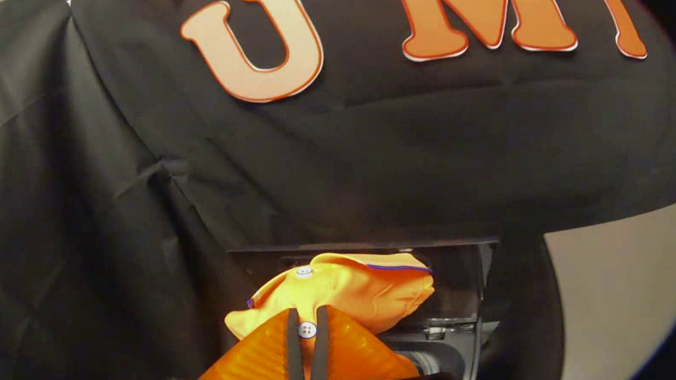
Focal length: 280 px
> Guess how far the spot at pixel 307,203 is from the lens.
834 mm
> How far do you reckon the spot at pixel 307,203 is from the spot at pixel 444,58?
587 mm
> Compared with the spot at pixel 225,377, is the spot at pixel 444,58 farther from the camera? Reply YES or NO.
YES
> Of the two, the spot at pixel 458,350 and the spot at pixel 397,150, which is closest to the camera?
The spot at pixel 458,350
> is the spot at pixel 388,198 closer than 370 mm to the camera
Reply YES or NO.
NO
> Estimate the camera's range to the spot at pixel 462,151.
597 mm
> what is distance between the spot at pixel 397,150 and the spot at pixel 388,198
165 mm
